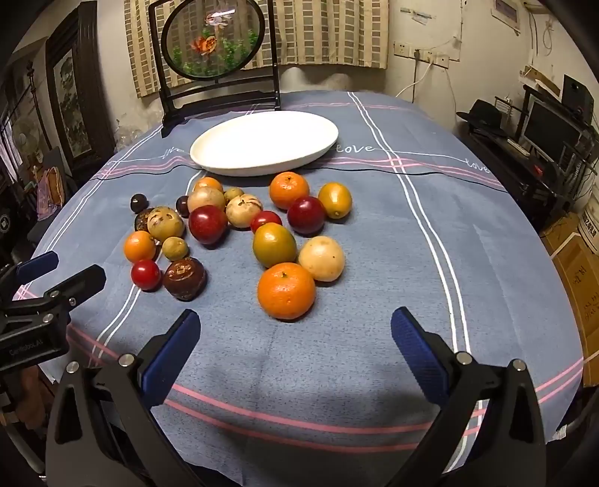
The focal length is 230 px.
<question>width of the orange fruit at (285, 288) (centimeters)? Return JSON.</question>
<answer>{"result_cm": 4.3}</answer>
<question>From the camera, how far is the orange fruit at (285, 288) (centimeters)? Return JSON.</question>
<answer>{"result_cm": 16.0}</answer>
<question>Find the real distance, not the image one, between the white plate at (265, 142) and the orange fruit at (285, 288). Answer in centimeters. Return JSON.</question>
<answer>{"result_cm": 30.0}</answer>
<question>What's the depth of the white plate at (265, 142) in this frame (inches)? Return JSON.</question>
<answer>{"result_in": 14.6}</answer>
